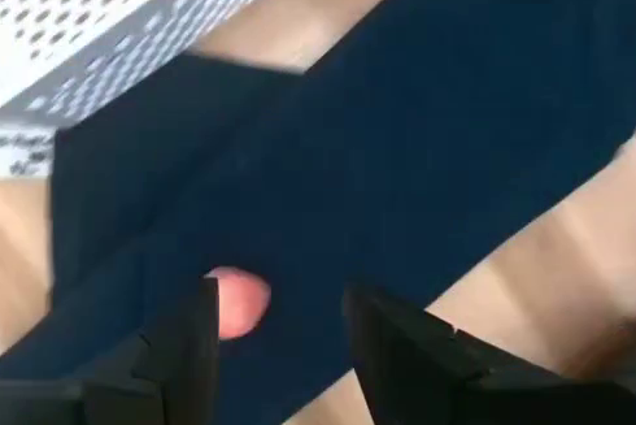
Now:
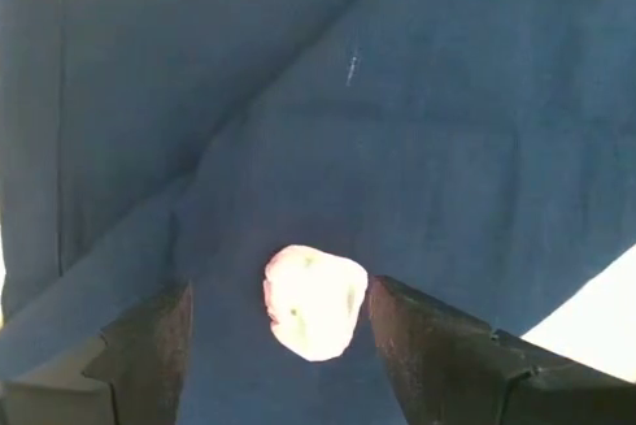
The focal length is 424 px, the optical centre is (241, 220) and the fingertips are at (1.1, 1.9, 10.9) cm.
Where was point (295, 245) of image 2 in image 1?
[222, 265]
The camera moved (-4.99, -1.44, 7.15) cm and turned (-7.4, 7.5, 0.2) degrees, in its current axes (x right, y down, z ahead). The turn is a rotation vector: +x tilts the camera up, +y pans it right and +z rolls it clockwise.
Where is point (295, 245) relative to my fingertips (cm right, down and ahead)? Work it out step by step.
Match in image 1: (222, 265)
Lens distortion: small
Without the rotation = (222, 265) rotated by (7.4, -7.5, -0.2) degrees = (166, 210)
Disparity in x = 166 - 295 = -129 px
Pixels from centre = 166 - 241 = -75 px
Depth = (focal length * move right - pixels from centre * move ahead) / disparity = (424 * (-4.99) - (-75) * 7.15) / (-129) = (-2115.76 - (-536.25)) / (-129) = -1579.51 / (-129) = 12.2 cm
Right of the camera = (x - centre x) * depth / focal length = (295 - 241) * 12.2 / 424 = 1.6 cm
Down from the camera = (y - centre y) * depth / focal length = (245 - 220) * 12.2 / 424 = 0.7 cm
From the fingertips = (right, down, depth) - fingertips = (1.6, 0.7, 12.2) - (1.1, 1.9, 10.9) = (0.5, -1.2, 1.3) cm
Between the fingers? no
